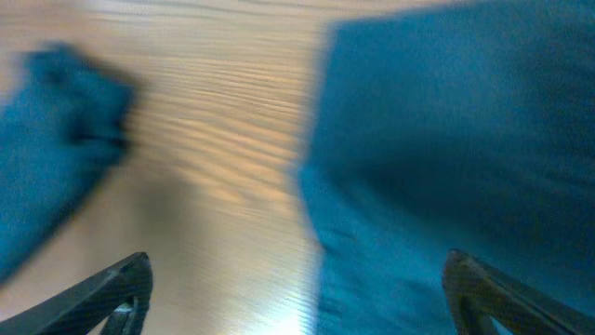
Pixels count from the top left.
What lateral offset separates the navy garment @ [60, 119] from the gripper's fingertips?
My estimate is 24.5 centimetres left.
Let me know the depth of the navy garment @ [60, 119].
It's 31.1 centimetres away.
